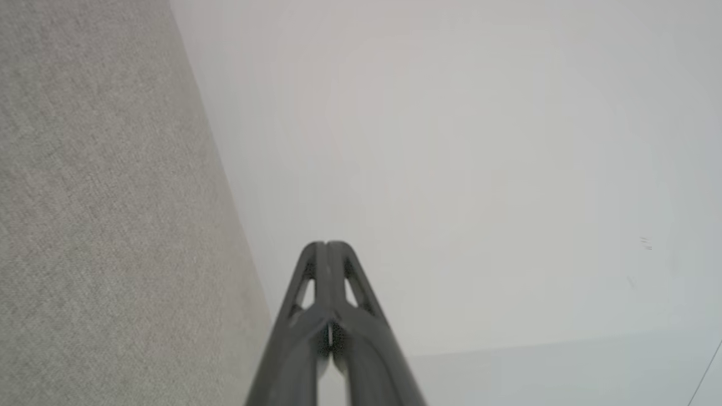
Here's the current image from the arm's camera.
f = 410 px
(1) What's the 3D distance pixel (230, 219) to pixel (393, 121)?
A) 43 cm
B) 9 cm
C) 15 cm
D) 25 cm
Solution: D)
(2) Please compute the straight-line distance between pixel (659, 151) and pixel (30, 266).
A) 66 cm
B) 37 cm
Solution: A)
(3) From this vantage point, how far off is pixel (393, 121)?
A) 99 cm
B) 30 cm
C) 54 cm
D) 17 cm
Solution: C)
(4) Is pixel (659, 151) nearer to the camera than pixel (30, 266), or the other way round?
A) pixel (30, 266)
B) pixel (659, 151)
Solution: A)
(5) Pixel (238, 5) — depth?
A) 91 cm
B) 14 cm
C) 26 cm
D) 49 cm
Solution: D)
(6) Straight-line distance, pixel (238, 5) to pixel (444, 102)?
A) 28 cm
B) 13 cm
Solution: A)
